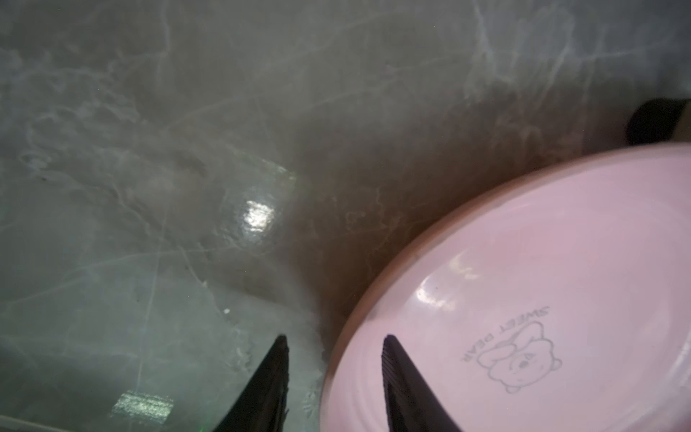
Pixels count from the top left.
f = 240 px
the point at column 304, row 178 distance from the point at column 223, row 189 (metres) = 0.032
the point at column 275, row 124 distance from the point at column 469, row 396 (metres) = 0.158
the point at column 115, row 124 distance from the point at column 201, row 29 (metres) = 0.044
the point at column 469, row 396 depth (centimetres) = 12.9
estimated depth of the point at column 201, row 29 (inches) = 3.0
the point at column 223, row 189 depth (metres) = 0.093
